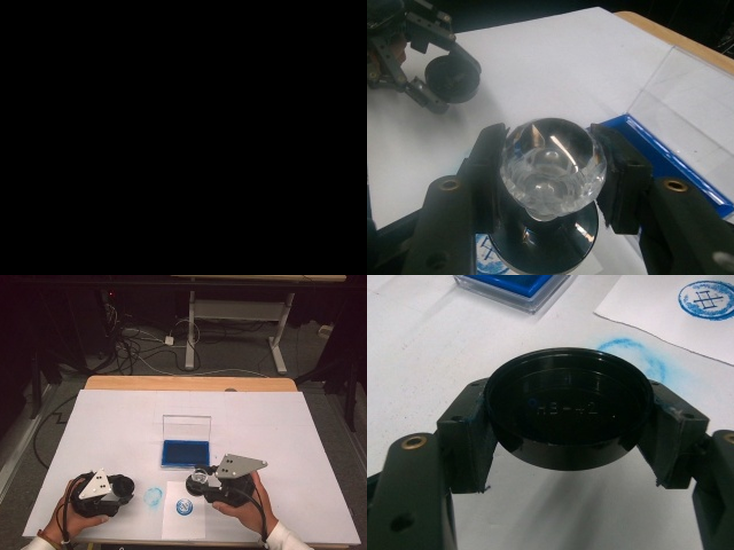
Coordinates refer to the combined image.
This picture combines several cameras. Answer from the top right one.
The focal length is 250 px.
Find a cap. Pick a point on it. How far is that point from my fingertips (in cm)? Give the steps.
Where the fingertips would meet: at (546, 156), depth ≈ 11.2 cm
Cap: at (453, 78), depth ≈ 24.3 cm
Ahead = object depth − fingertip depth = 24.3 − 11.2 = 13.1 cm
Right of the fingertips ≈ -8.0 cm
Down from the fingertips ≈ -6.7 cm
Distance = √(ahead² + right² + down²) = √(13.1² + (-8.0)² + (-6.7)²) = 16.7 cm
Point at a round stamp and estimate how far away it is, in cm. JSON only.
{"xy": [554, 189], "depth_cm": 7.9}
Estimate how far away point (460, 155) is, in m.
0.26
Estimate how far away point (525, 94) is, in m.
0.33
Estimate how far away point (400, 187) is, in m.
0.23
